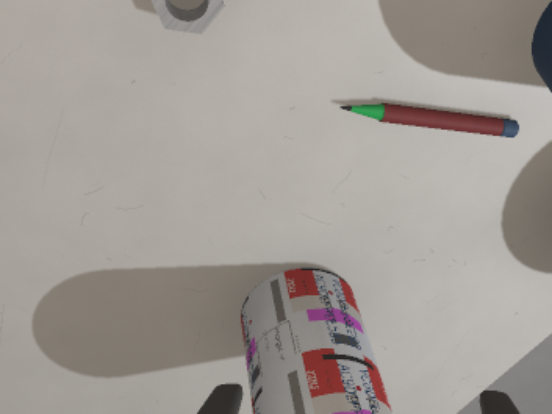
How far away does point column 551, row 114 sit from the point where this was shot (cm)?
34.7
Does the pen located at column 437, row 119 lie beyond 20cm of the camera? Yes or no?
yes
Checking: how far is the can located at column 316, row 380 from my camera right now (cm)?
31.4
Tell me the distance from the camera to the nut located at column 185, row 16. Report lengths in cm.
28.6
Q: distance between point column 344, row 281 and the nut located at column 185, row 16 (cm)?
17.3
Depth estimate for point column 136, row 41, please. Report lengths in cm.
29.8
For this image, determine the depth of point column 147, row 160. Report lengths in cm.
33.2
Measure how far the can located at column 316, row 380 and the pen located at column 437, row 119 are from each other. Report lengths in cm.
13.6
